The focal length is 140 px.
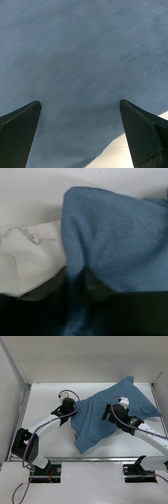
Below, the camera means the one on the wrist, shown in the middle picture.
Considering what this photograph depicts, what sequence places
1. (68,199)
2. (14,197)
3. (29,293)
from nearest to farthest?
(29,293), (68,199), (14,197)

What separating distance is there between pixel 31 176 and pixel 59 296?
0.234 meters

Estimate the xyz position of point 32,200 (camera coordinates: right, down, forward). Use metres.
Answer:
(-0.092, -0.092, 0.243)

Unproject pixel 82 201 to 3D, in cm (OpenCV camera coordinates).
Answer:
(-0.2, -6.7, 18.3)

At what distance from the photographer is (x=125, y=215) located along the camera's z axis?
20.9 cm

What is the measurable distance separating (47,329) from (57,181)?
0.259m

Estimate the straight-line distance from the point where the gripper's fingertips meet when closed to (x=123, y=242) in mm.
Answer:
93

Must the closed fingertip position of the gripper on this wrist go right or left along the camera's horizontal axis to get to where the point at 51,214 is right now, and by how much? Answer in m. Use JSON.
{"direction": "left", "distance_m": 0.052}

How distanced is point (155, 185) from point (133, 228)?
0.202 metres

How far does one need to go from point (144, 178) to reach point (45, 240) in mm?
291

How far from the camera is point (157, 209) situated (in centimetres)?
22.5

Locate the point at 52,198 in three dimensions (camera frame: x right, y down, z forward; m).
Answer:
(-0.058, -0.101, 0.257)

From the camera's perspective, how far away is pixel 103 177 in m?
0.291

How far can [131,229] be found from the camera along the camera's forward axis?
0.210 metres

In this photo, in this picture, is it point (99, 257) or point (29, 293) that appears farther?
point (99, 257)

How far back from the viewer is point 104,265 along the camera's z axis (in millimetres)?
187

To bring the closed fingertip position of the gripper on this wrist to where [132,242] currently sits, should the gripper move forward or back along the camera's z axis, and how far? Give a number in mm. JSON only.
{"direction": "forward", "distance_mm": 58}

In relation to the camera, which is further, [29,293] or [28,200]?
[28,200]

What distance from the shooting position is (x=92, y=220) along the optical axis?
7.43 inches

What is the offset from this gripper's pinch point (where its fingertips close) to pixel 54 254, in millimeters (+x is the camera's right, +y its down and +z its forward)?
(-27, -15, 22)

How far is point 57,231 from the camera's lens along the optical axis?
17.3cm

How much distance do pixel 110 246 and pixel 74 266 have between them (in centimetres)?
7.1

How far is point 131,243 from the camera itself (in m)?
0.207

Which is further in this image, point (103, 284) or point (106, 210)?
point (106, 210)

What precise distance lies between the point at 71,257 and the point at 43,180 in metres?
0.177

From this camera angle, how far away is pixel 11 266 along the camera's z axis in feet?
0.758

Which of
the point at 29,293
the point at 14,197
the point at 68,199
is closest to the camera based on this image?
the point at 29,293
